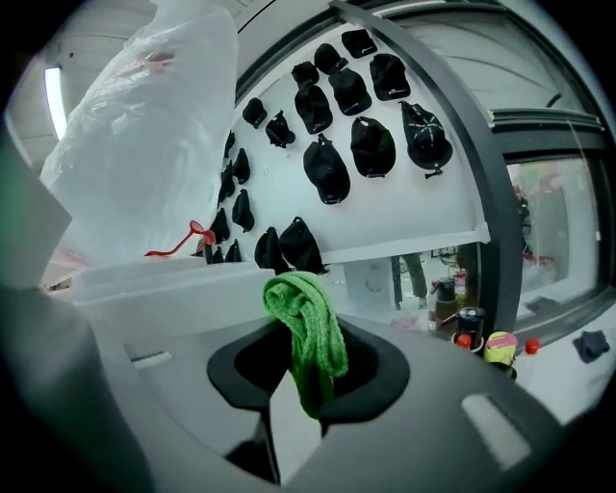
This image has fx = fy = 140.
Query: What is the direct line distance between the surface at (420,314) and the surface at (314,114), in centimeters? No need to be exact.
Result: 90 cm.
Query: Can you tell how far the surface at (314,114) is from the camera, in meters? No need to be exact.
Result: 0.48 m.
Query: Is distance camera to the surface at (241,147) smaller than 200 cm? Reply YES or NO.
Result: YES.
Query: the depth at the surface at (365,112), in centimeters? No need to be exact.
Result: 41 cm.
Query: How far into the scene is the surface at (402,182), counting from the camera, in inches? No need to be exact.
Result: 15 in.
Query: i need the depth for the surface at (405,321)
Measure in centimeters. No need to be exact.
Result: 48 cm.
